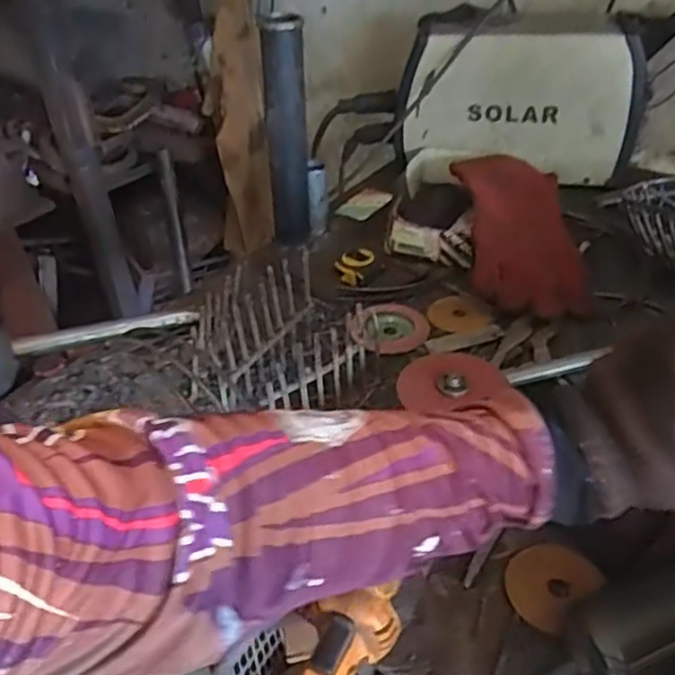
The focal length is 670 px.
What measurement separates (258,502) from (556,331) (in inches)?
21.22

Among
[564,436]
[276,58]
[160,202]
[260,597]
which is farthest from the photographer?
[160,202]

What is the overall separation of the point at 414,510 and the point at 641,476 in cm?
12.6

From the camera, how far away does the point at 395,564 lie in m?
0.34

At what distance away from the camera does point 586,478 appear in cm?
35.8

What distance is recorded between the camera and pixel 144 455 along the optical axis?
0.28 meters

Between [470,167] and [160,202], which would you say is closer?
[470,167]

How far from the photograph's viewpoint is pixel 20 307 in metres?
1.50

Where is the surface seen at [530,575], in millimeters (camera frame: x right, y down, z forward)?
(149, 185, 522)

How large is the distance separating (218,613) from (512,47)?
0.95 m

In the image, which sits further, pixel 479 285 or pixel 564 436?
pixel 479 285

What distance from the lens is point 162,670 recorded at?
11.95 inches

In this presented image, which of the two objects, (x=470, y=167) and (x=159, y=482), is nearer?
(x=159, y=482)

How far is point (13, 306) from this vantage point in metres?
1.49

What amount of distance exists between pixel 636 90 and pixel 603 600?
805mm

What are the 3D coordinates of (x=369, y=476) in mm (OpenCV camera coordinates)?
(16, 68, 332)

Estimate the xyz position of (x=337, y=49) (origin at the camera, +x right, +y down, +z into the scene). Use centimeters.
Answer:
(0.1, -66.6, 155.9)

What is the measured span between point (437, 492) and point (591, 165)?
859 millimetres

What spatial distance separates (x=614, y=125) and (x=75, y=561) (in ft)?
3.32

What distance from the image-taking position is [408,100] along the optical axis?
106.2 cm

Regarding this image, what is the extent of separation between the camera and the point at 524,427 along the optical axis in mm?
362

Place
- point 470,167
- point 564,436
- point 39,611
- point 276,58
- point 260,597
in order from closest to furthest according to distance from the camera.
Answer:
point 39,611
point 260,597
point 564,436
point 276,58
point 470,167

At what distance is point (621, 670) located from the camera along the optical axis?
413mm
